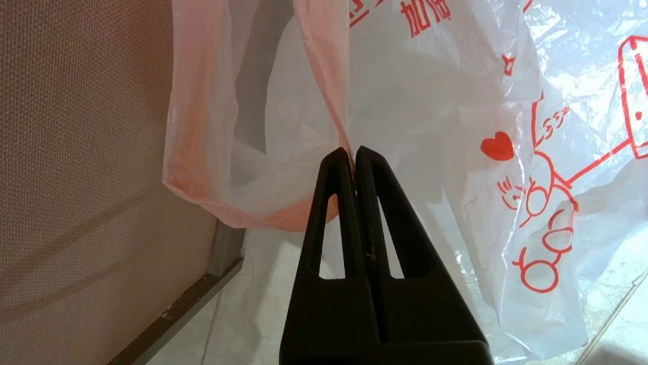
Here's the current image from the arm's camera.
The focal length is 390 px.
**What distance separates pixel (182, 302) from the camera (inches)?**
About 11.8 inches.

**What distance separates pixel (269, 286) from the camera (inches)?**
About 15.1 inches.

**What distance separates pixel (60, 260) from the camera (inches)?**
About 6.8 inches.

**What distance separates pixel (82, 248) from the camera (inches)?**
About 7.2 inches.

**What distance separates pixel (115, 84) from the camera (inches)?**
About 6.4 inches.

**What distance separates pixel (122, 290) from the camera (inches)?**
About 8.9 inches.

